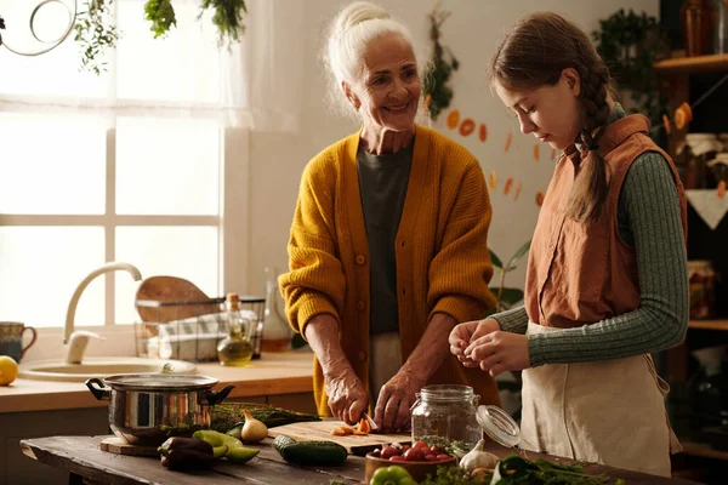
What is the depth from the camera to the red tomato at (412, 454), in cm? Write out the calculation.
Edge pixels: (403, 453), (425, 453)
True size parallel to the image plane ≈ 3.4 cm
Size in the image = 425 - 403 = 22 px
Focal length ≈ 1070 px
Distance from the camera = focal length · true size / size in the image = 1070 · 3.4 / 22 = 165.4 cm
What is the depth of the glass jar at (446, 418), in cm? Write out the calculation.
Edge pixels: (410, 429), (482, 429)
True size parallel to the image plane ≈ 12.4 cm
Size in the image = 482 - 410 = 72 px
Distance from the camera = focal length · true size / size in the image = 1070 · 12.4 / 72 = 184.3 cm
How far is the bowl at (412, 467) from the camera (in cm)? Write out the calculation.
Edge pixels: (364, 461), (456, 464)
True size parallel to the image plane ≈ 13.8 cm
Size in the image = √((456 - 364)² + (464 - 461)²) = 92 px
Distance from the camera = focal length · true size / size in the image = 1070 · 13.8 / 92 = 160.5 cm
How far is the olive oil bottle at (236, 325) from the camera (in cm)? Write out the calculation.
Edge pixels: (235, 293), (235, 366)
True size parallel to the image plane ≈ 23.5 cm
Size in the image = 366 - 293 = 73 px
Distance from the camera = focal length · true size / size in the image = 1070 · 23.5 / 73 = 344.5 cm
